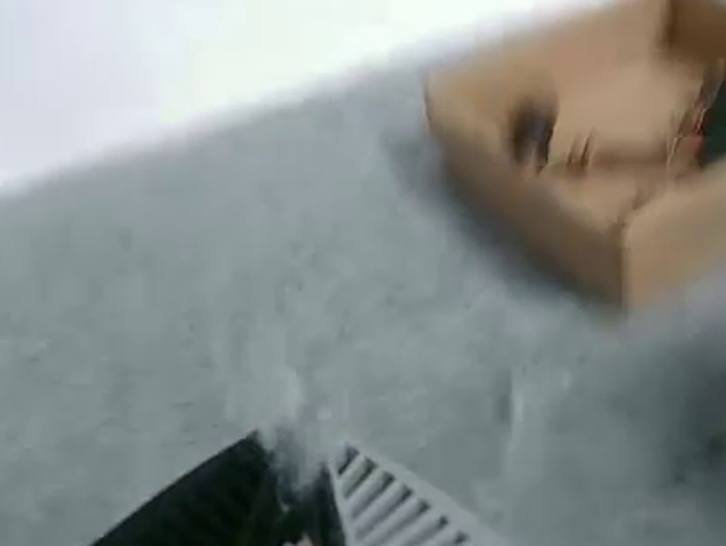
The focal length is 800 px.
shallower of the spot at pixel 195,129 and the spot at pixel 676,175	the spot at pixel 676,175
range to the spot at pixel 209,425	34 centimeters
the spot at pixel 132,273 depth value	42 centimeters
